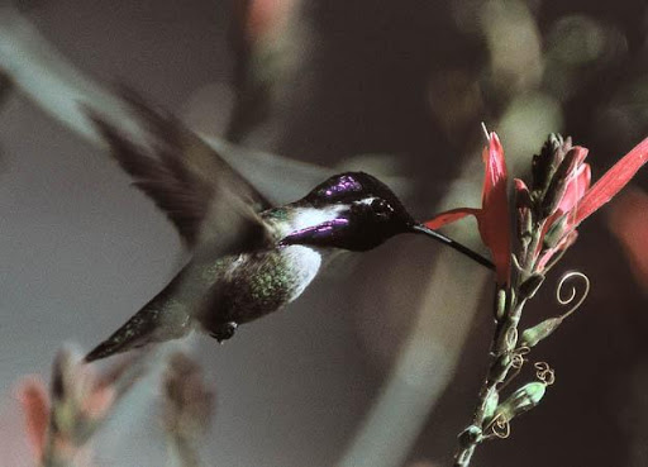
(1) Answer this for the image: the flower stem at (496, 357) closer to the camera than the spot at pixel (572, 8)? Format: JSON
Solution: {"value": true}
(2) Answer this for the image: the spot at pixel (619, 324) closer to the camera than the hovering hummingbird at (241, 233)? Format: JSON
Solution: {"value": false}
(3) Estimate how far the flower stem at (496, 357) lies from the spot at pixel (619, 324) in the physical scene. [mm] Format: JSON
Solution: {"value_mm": 78}
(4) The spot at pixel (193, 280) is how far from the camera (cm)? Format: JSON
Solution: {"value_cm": 23.9}
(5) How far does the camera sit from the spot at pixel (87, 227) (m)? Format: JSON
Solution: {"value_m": 0.242}
